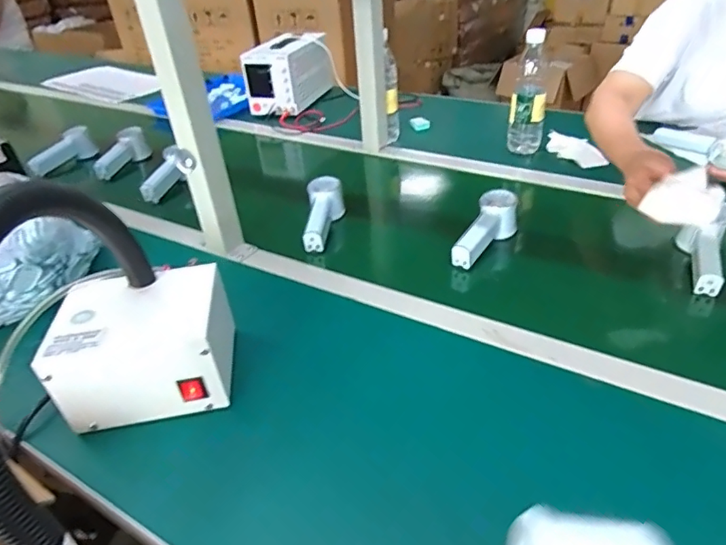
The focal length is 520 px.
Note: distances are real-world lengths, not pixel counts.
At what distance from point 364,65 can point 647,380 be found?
781mm

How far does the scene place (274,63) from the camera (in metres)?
1.264

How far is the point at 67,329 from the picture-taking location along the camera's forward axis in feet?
1.735

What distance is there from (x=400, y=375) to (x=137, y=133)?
0.943m

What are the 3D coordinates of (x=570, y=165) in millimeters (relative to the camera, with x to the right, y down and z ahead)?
(416, -214, 1018)

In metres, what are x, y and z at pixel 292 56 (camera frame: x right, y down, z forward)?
(-0.173, -0.540, 1.296)

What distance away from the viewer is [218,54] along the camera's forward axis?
7.871ft

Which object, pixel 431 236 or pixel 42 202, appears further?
pixel 431 236

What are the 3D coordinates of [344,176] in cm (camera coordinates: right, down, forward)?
(-5.1, -27.5, 148.5)

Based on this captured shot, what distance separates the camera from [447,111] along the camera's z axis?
1438 mm

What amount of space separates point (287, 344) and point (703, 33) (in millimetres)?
976

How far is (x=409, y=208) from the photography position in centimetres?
119.7

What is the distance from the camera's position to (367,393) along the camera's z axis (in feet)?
1.870

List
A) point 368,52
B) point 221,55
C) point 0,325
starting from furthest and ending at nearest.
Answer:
point 221,55, point 368,52, point 0,325

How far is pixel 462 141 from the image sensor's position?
1484mm

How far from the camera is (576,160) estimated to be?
1.020m

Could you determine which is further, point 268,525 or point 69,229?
point 69,229

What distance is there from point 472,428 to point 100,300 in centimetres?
42.1

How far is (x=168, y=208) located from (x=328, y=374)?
0.634 m

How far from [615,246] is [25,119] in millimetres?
2235

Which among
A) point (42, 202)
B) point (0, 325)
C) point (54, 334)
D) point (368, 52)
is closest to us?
point (42, 202)

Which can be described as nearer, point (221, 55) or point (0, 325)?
point (0, 325)

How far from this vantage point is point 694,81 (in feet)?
3.362
